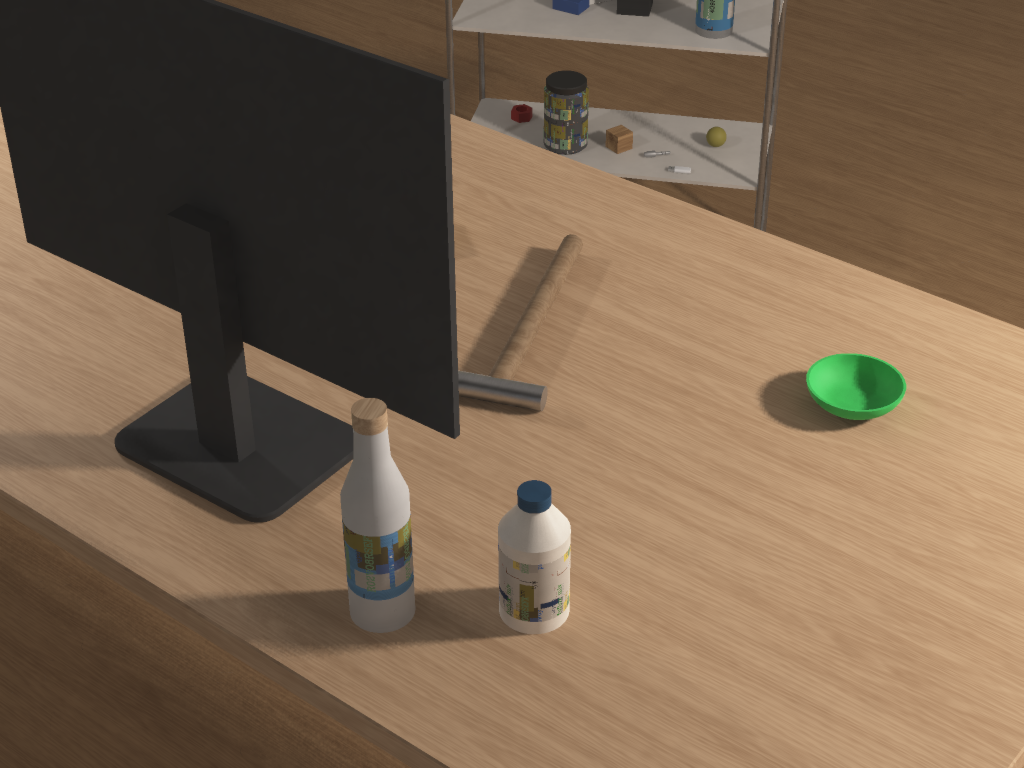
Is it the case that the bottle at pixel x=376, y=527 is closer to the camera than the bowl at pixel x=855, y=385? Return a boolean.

true

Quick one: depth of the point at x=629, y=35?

323 cm

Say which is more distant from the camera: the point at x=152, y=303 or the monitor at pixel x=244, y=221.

the point at x=152, y=303

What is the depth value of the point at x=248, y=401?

175 cm

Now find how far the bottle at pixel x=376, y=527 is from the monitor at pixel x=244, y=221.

32 cm

